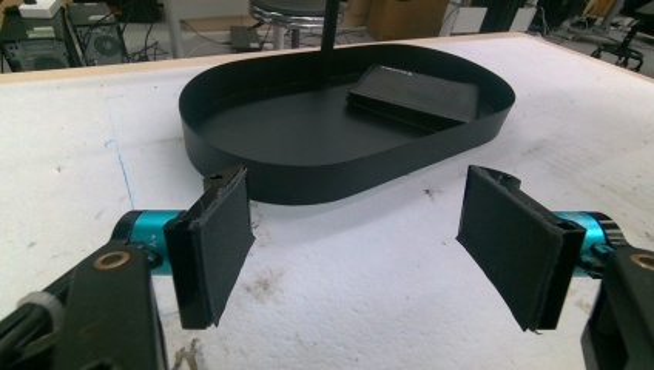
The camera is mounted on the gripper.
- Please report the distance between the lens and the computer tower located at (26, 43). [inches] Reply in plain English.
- About 42 in from the camera.
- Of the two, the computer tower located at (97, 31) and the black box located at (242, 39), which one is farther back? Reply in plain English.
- My answer is the black box.
